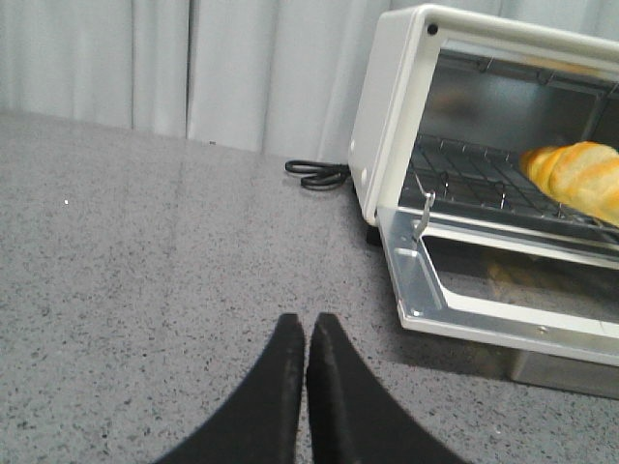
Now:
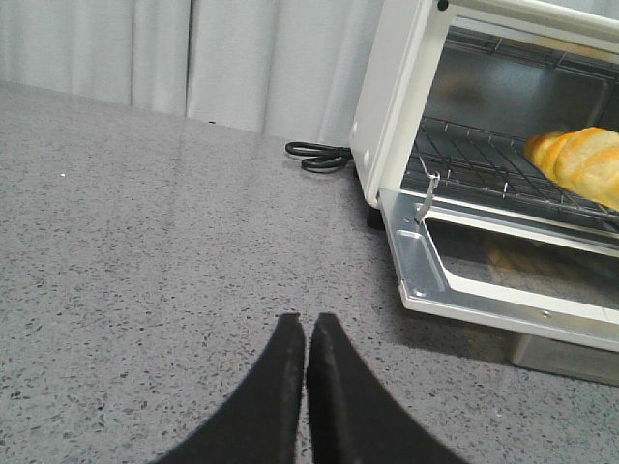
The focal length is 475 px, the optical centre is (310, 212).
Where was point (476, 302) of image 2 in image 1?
[473, 319]
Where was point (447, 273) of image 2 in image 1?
[444, 290]
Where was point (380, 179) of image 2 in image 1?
[377, 196]
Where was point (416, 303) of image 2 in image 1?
[413, 322]
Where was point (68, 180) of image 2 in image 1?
[71, 207]
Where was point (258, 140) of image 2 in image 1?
[258, 160]
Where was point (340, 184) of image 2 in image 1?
[340, 201]
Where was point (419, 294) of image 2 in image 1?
[416, 313]
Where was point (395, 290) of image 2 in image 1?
[394, 308]
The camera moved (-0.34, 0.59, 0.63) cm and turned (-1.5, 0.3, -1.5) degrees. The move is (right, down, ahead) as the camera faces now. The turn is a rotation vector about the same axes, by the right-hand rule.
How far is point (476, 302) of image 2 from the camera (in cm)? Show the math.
Match in image 1: (473, 319)
Lens distortion: small
With the camera's turn undone = (473, 319) rotated by (1.5, -0.3, 1.5) degrees = (467, 310)
Parallax in x = 467 − 476 = -9 px, too small to triangulate
Depth ≈ 26.9 cm
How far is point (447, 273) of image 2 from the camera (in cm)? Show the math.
Match in image 1: (444, 290)
Lens distortion: small
With the camera's turn undone = (444, 290) rotated by (1.5, -0.3, 1.5) degrees = (439, 281)
Parallax in x = 439 − 447 = -8 px, too small to triangulate
Depth ≈ 29.4 cm
